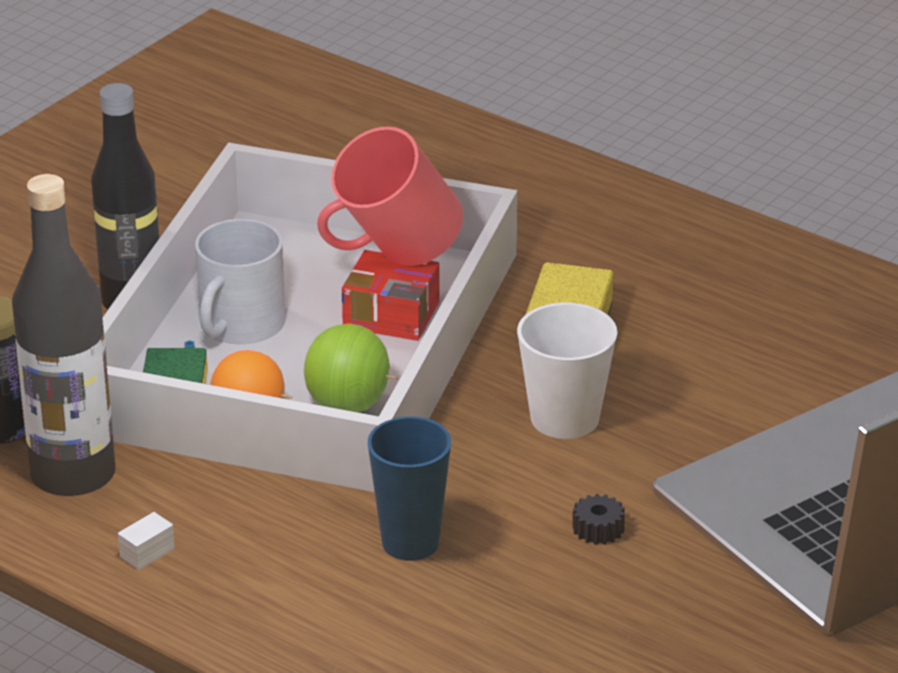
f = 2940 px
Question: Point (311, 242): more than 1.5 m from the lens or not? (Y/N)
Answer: Y

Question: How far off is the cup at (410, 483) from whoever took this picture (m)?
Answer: 2.45 m

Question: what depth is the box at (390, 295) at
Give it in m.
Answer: 2.75 m

